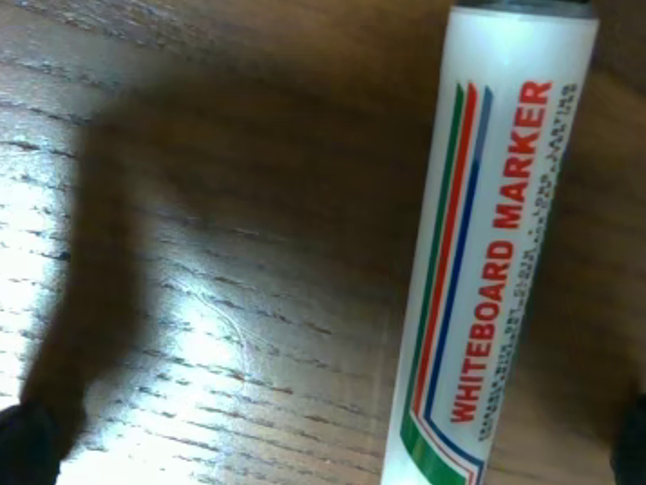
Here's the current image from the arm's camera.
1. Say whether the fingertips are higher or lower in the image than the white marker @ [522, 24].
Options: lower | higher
lower
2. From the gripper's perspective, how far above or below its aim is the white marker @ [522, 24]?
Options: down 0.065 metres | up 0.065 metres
up 0.065 metres
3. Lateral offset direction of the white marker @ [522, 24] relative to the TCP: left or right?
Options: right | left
right
